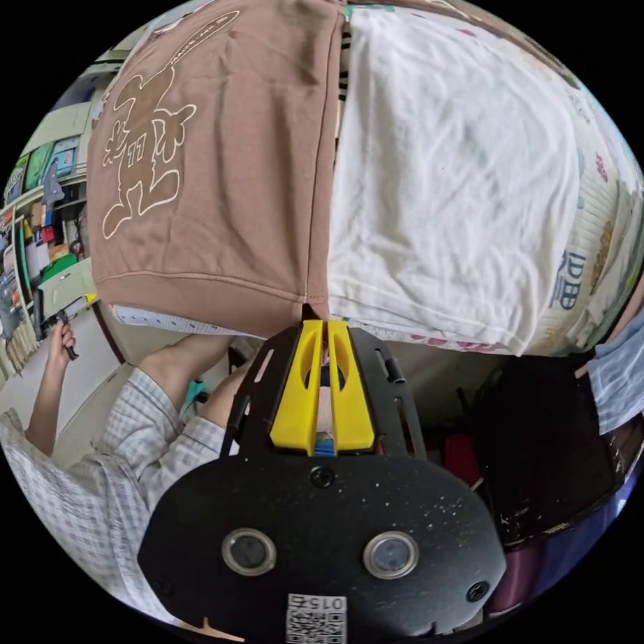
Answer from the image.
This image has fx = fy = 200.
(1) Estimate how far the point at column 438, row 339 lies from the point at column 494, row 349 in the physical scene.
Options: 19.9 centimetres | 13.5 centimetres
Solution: 13.5 centimetres
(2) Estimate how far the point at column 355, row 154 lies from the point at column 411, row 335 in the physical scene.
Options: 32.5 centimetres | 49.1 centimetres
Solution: 32.5 centimetres
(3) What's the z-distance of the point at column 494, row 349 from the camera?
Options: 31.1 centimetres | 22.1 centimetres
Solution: 31.1 centimetres
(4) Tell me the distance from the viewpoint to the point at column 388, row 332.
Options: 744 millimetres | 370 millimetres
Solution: 370 millimetres
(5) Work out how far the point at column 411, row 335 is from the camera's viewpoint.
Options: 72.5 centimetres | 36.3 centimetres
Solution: 36.3 centimetres
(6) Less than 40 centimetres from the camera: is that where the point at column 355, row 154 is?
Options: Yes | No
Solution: Yes
